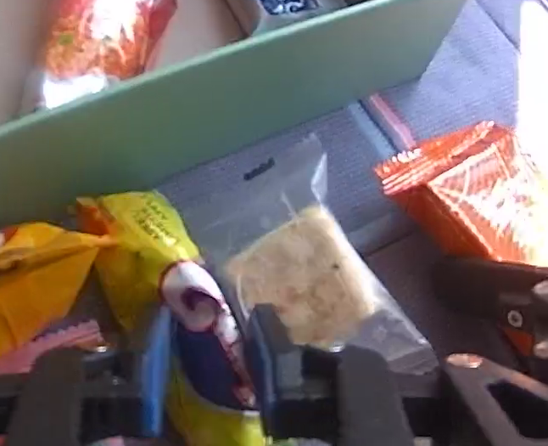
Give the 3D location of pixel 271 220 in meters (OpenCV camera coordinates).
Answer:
(-0.001, -0.001, 0.199)

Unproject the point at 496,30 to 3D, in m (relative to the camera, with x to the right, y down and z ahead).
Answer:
(0.108, -0.089, 0.277)

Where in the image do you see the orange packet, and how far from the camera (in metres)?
(469, 191), 0.196 metres

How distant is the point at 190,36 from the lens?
9.12 inches

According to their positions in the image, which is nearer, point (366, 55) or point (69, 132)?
point (69, 132)

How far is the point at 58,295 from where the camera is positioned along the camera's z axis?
149mm

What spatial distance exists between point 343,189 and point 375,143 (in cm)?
2.5

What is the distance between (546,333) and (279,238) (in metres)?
0.081

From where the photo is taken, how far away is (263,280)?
181mm

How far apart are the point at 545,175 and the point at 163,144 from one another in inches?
5.24

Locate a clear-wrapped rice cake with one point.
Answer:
[301, 276]

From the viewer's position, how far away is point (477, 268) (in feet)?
0.589

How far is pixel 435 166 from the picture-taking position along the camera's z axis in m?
0.199

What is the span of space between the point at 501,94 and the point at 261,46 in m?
0.135

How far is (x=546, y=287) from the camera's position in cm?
15.4

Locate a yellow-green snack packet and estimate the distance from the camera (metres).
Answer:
[143, 241], 0.160 metres

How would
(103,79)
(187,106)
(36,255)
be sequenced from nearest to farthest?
1. (36,255)
2. (187,106)
3. (103,79)

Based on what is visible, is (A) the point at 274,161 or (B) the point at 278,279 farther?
(A) the point at 274,161

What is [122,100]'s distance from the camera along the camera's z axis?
15.4 cm

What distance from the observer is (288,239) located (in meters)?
0.184
